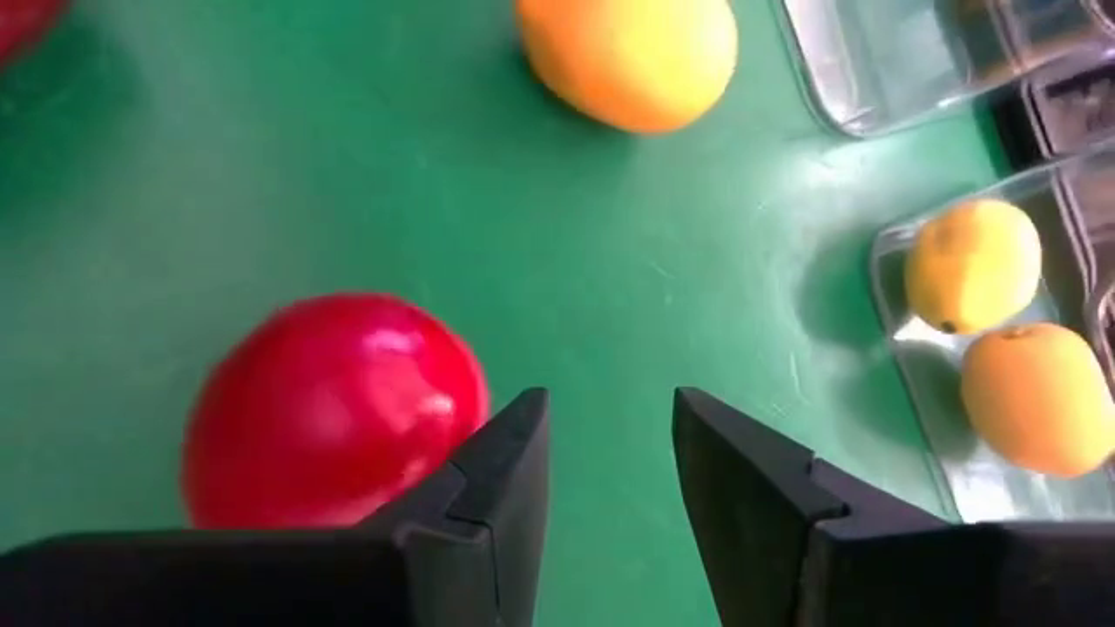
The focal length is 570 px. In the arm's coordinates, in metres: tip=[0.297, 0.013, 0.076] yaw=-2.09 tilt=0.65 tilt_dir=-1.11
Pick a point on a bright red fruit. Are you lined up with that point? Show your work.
Bright red fruit: pixel (342, 401)
Where the gripper would land, going straight down: (499, 412)
Error right in the picture ≈ -0.050 m
Error up in the picture ≈ 0.003 m
Picture right, in the arm's axes = (cos(yaw), sin(yaw)) = (cos(-2.09), sin(-2.09)) = (-0.496, -0.868)
Picture up, in the arm's axes = (-sin(yaw), cos(yaw)) = (0.868, -0.496)
Move = error right × picture right + error up × picture up = -0.050 × (-0.496, -0.868) + 0.003 × (0.868, -0.496) = (0.027, 0.042) m
Goal = tip + move = (0.297, 0.013) + (0.027, 0.042) = (0.324, 0.055) m
Distance to move = √(0.027² + 0.042²) = 0.050 m
Lined up (within 0.02 m)? 0.050 ≥ 0.02, so no
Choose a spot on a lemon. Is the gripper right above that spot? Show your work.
Lemon: pixel (973, 262)
Where the gripper would land, going straight down: (499, 412)
Error right in the picture ≈ 0.202 m
Error up in the picture ≈ 0.065 m
Picture right, in the arm's axes = (cos(yaw), sin(yaw)) = (cos(-2.09), sin(-2.09)) = (-0.496, -0.868)
Picture up, in the arm's axes = (-sin(yaw), cos(yaw)) = (0.868, -0.496)
Move = error right × picture right + error up × picture up = 0.202 × (-0.496, -0.868) + 0.065 × (0.868, -0.496) = (-0.044, -0.208) m
Goal = tip + move = (0.297, 0.013) + (-0.044, -0.208) = (0.253, -0.195) m
Distance to move = √((-0.044)² + (-0.208)²) = 0.213 m
Lined up (within 0.02 m)? 0.213 ≥ 0.02, so no
